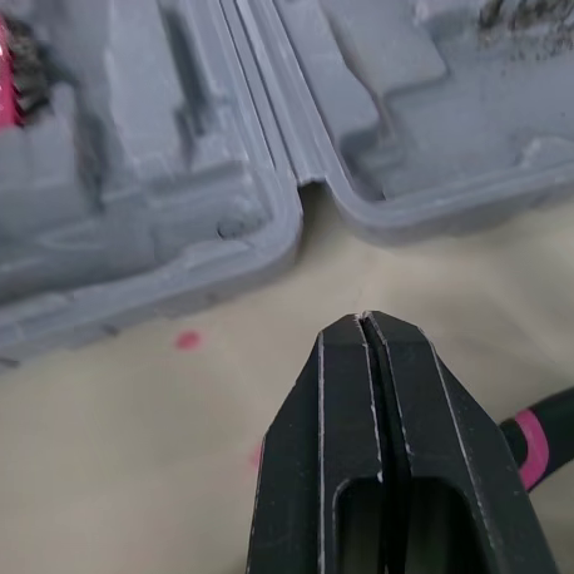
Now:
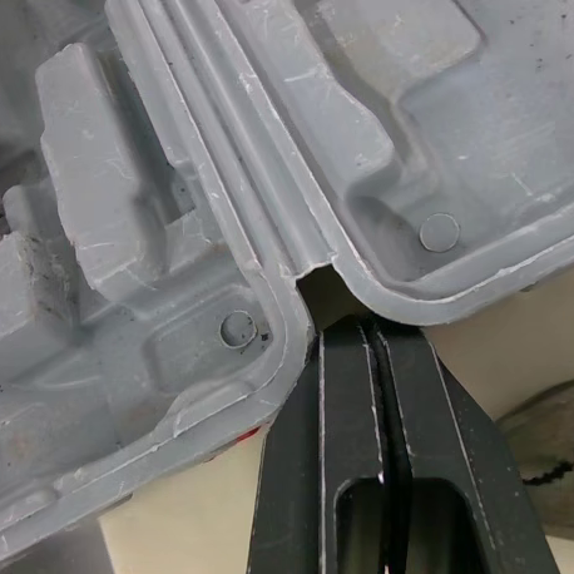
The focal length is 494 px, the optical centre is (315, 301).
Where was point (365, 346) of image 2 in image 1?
on the gripper
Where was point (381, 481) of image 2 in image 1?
on the gripper
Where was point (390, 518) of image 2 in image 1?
on the gripper
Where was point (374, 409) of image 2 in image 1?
on the gripper
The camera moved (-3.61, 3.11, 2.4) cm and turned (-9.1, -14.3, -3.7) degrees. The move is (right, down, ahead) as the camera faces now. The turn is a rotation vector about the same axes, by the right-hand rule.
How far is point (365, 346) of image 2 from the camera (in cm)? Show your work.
Same point in image 1: it moves with the camera, so can't triangulate
Estimated depth ≈ 8.1 cm
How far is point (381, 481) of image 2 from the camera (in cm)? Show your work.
Same point in image 1: it moves with the camera, so can't triangulate
Estimated depth ≈ 5.7 cm
